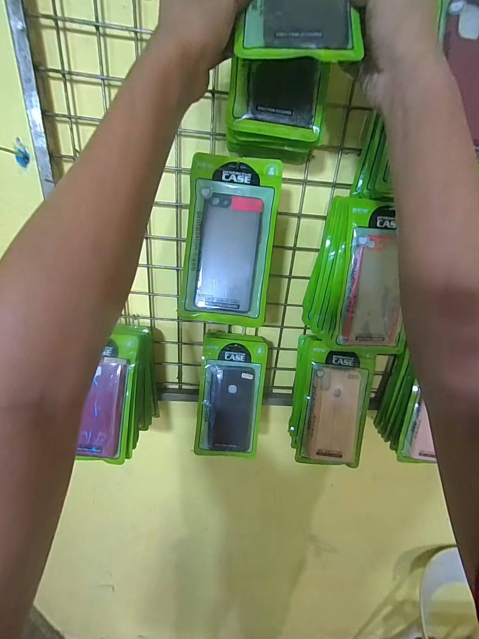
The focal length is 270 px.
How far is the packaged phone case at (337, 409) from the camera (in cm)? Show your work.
Opposite edges: (336, 345), (322, 464)
True size ≈ 20.4 cm
Apparent size = sqrt((336 - 322)^2 + (464 - 345)^2) = 120 px
Depth = focal length * true size / apparent size = 270 * 20.4 / 120 = 45.9 cm
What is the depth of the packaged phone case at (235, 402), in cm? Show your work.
Opposite edges: (237, 334), (225, 456)
True size ≈ 22.1 cm
Apparent size = sqrt((237 - 225)^2 + (456 - 334)^2) = 123 px
Depth = focal length * true size / apparent size = 270 * 22.1 / 123 = 48.5 cm
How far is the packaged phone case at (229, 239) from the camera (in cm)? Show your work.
Opposite edges: (238, 157), (222, 324)
True size ≈ 21.2 cm
Apparent size = sqrt((238 - 222)^2 + (324 - 157)^2) = 168 px
Depth = focal length * true size / apparent size = 270 * 21.2 / 168 = 34.1 cm
